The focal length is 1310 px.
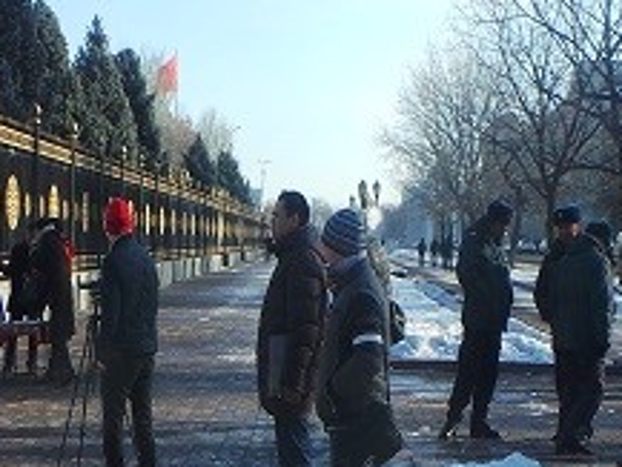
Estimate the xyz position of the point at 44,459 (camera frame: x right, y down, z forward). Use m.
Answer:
(-1.96, 1.67, 9.46)

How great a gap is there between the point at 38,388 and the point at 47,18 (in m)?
20.8

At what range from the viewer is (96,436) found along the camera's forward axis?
35.1ft

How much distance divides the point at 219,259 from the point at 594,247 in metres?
59.8

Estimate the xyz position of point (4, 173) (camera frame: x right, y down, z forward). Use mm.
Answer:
(-4988, -996, 21094)

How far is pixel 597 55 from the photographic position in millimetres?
24195

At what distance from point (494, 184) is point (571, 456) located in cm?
3995

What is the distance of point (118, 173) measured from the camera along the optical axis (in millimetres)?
33284

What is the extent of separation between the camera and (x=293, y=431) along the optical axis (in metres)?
6.88

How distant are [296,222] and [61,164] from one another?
19382 mm

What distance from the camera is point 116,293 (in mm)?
7489

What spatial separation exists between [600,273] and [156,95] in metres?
53.2

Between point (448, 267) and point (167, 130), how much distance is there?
17.9 meters

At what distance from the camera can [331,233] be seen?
237 inches

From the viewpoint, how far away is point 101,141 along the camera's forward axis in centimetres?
3843

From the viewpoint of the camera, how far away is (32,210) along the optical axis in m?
23.0

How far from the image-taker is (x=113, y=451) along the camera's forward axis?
759cm

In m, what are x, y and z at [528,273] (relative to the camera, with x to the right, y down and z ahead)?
(10.02, 1.94, 62.86)

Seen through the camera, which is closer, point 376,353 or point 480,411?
point 376,353
